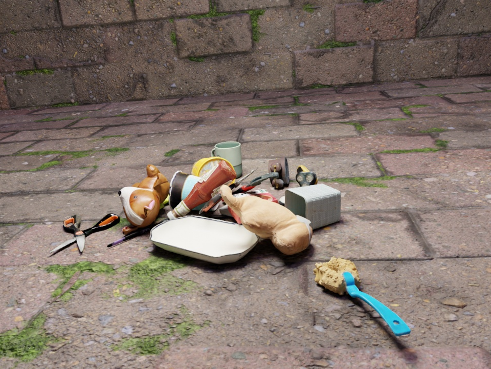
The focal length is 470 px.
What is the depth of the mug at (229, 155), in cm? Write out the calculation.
Opposite edges: (237, 141), (237, 177)
True size across the line of sight ≈ 11.7 cm
Apparent size = 177 − 141 = 36 px
Distance from the camera = focal length × true size ÷ apparent size = 470 × 11.7 ÷ 36 = 152.8 cm
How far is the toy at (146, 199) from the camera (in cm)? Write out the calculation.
Opposite edges: (122, 228), (169, 186)
True size across the line of sight ≈ 16.3 cm
Apparent size = √((169 − 122)² + (228 − 186)²) = 63 px
Distance from the camera = focal length × true size ÷ apparent size = 470 × 16.3 ÷ 63 = 121.6 cm
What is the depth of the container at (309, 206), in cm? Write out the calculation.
Opposite edges: (284, 205), (340, 205)
True size across the line of sight ≈ 13.5 cm
Apparent size = 340 − 284 = 56 px
Distance from the camera = focal length × true size ÷ apparent size = 470 × 13.5 ÷ 56 = 113.3 cm
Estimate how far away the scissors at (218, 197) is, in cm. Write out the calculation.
Opposite edges: (199, 211), (256, 168)
True size across the line of sight ≈ 18.6 cm
Apparent size = √((256 − 199)² + (211 − 168)²) = 71 px
Distance from the camera = focal length × true size ÷ apparent size = 470 × 18.6 ÷ 71 = 123.1 cm
